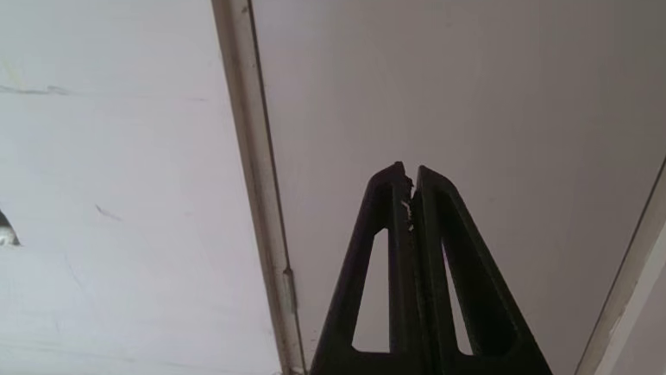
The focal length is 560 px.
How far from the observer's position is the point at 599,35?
0.595m

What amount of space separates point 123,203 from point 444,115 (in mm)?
468

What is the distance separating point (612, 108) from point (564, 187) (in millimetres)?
122

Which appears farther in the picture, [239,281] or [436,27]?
[239,281]

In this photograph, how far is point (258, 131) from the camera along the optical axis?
749 millimetres

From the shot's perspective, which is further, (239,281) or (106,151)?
(239,281)

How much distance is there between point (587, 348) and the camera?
0.912 meters

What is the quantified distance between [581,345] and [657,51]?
0.519 m

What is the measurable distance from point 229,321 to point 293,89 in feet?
1.499

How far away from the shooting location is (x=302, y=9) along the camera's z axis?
0.634m

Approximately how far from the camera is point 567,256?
79.4 centimetres

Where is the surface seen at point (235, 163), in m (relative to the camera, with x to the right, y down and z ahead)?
(-0.126, -0.030, 0.745)

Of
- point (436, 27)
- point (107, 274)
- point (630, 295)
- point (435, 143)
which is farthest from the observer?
point (107, 274)

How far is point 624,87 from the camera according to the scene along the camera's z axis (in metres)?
0.625

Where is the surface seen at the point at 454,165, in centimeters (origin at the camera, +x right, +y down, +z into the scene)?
(15.7, -2.8, 72.7)

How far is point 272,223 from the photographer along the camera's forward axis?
848 millimetres

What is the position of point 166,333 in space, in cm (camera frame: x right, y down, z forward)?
(-29.6, 26.0, 100.9)

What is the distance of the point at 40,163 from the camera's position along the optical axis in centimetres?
79.6

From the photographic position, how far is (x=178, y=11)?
0.626m

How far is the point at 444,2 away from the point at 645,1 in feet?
0.669

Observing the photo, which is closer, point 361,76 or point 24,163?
point 361,76

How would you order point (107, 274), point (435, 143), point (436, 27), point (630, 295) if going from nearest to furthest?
point (436, 27)
point (435, 143)
point (630, 295)
point (107, 274)

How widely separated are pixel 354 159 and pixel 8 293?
68.7 cm
